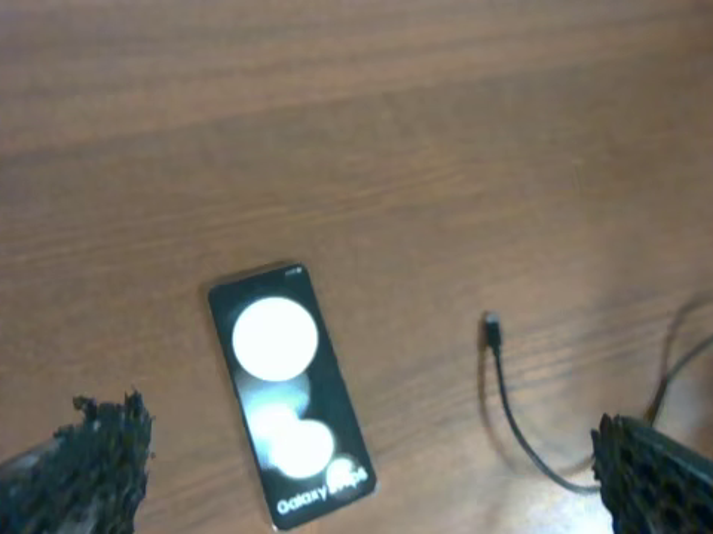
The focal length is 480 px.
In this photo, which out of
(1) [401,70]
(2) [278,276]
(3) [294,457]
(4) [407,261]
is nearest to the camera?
(3) [294,457]

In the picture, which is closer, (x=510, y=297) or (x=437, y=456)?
(x=437, y=456)

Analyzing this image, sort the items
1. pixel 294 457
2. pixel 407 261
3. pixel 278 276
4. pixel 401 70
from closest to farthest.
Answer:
pixel 294 457
pixel 278 276
pixel 407 261
pixel 401 70

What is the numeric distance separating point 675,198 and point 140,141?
470 mm

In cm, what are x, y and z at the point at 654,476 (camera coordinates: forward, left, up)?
(7.9, -5.1, -3.6)

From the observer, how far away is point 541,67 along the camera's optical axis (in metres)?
0.457

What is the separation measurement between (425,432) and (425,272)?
0.391 ft

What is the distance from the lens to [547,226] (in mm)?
407

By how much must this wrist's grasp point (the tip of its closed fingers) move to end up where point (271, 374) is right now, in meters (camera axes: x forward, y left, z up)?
(0.234, 0.062, -0.039)

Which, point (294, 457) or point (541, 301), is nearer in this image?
point (294, 457)

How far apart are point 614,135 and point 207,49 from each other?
37.6cm

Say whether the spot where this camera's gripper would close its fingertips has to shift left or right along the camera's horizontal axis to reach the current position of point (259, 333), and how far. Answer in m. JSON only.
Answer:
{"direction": "left", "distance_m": 0.071}

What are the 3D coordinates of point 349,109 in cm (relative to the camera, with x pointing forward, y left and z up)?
(40.6, 0.5, 13.3)

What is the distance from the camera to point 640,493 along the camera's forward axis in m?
0.082

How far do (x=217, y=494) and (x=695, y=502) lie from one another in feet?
0.977

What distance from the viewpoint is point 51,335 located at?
0.320 m

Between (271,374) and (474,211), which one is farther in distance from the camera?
(474,211)

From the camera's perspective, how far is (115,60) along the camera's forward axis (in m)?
0.383

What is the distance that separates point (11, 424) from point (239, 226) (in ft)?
0.614

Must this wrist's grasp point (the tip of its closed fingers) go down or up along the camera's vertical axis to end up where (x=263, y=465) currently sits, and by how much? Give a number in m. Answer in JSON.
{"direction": "down", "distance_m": 0.094}

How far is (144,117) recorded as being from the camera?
1.225 feet

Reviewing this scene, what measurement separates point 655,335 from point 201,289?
36.8 cm

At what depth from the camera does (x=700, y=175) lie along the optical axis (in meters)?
0.453

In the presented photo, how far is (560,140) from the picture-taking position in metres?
0.436

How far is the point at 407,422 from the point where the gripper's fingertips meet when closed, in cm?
25.9

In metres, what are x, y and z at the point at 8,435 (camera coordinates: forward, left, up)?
(0.300, 0.210, -0.102)

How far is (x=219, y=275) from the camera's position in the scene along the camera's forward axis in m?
0.349
